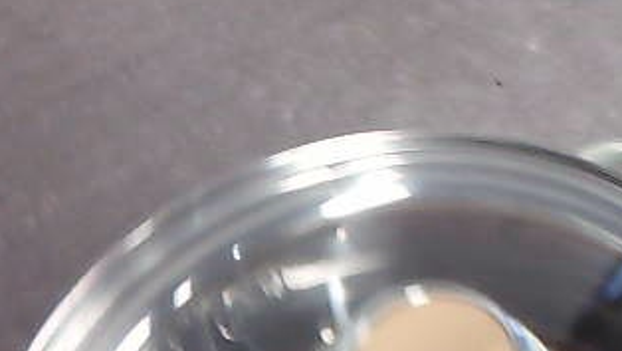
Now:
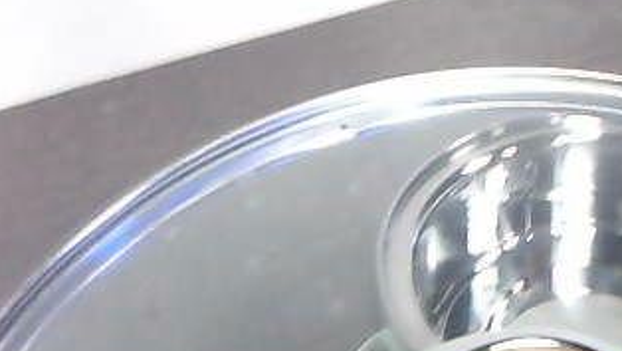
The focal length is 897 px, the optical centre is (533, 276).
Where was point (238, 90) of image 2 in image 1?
out of view
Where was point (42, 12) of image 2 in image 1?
out of view
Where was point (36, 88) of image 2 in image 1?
out of view
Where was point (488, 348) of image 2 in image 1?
moved
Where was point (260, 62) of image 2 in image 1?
out of view
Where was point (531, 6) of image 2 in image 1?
out of view
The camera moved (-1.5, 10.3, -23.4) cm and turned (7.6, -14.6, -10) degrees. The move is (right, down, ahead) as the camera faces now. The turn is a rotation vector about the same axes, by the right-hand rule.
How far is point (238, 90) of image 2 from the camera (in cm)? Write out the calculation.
Match in image 1: out of view, so can't triangulate
Depth by eye ≈ 80.8 cm
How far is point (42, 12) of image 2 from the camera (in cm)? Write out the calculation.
Match in image 1: out of view, so can't triangulate
Depth by eye ≈ 75.4 cm
